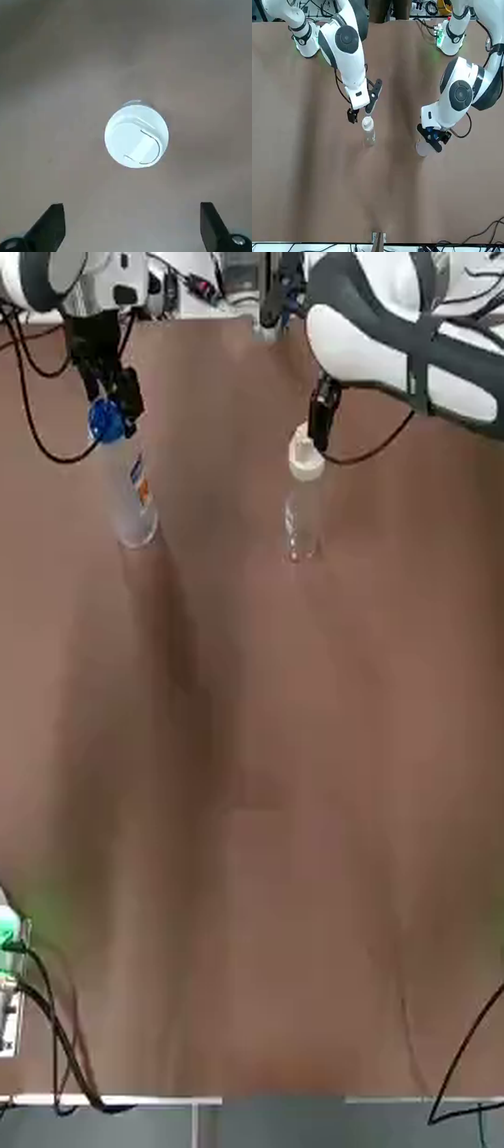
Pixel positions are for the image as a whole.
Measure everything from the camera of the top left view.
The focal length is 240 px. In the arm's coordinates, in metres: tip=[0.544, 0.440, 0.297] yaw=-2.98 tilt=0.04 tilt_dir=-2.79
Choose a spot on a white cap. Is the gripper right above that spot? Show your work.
White cap: pixel (136, 136)
Going straight down, the gripper lands at: (136, 135)
Gap right in the picture ≈ 0.001 m
Gap up in the picture ≈ 0.040 m
Picture right, in the arm's axes = (cos(yaw), sin(yaw)) = (cos(-2.98), sin(-2.98)) = (-0.987, -0.161)
Picture up, in the arm's axes = (-sin(yaw), cos(yaw)) = (0.161, -0.987)
Move = gap right × picture right + gap up × picture up = 0.001 × (-0.987, -0.161) + 0.040 × (0.161, -0.987) = (0.005, -0.040) m
Target = tip + move = (0.544, 0.440) + (0.005, -0.040) = (0.549, 0.400) m
Distance to move = √(0.005² + (-0.040)²) = 0.040 m
Lined up (within 0.02 m)? 0.040 ≥ 0.02, so no
